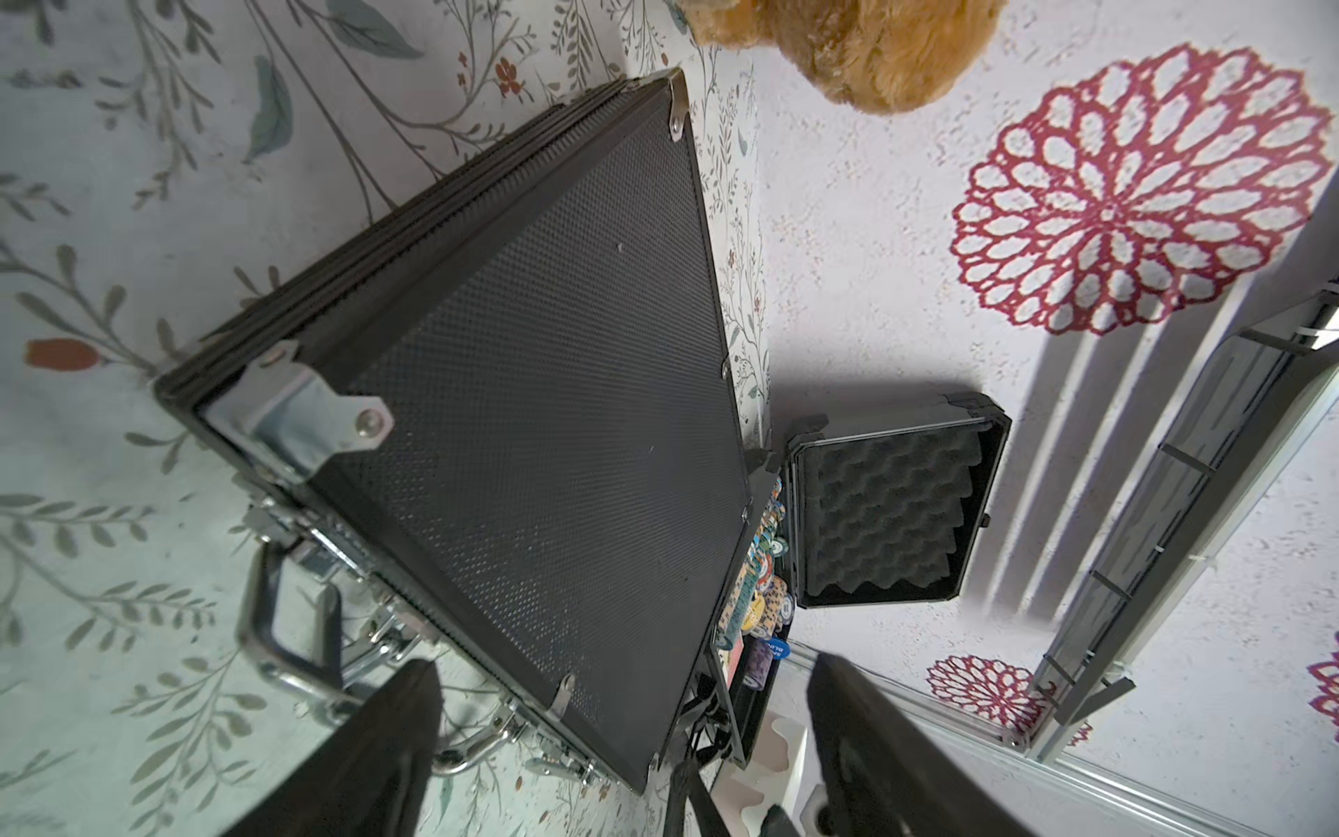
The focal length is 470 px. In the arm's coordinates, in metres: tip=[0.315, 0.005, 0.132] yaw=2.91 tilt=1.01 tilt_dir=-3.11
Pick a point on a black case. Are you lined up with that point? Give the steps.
Black case: pixel (546, 503)
Going straight down, the gripper lands at: (428, 570)
Offset right in the picture ~ 0.048 m
Offset up in the picture ~ 0.001 m
Picture right, in the arm's axes = (cos(yaw), sin(yaw)) = (cos(2.91), sin(2.91)) = (-0.973, 0.230)
Picture up, in the arm's axes = (-sin(yaw), cos(yaw)) = (-0.230, -0.973)
Move = offset right * picture right + offset up * picture up = 0.048 * (-0.973, 0.230) + 0.001 * (-0.230, -0.973) = (-0.047, 0.010) m
Target = tip + move = (0.315, 0.005) + (-0.047, 0.010) = (0.268, 0.015) m
Distance to move = sqrt((-0.047)**2 + 0.010**2) = 0.048 m
Lined up (within 0.02 m)? 0.048 >= 0.02, so no
